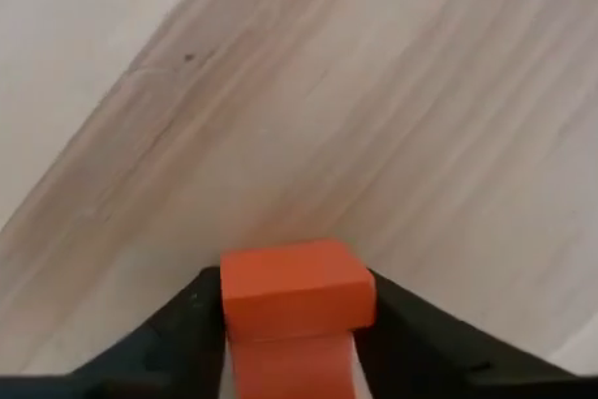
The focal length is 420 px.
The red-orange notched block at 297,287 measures 0.028 m across.
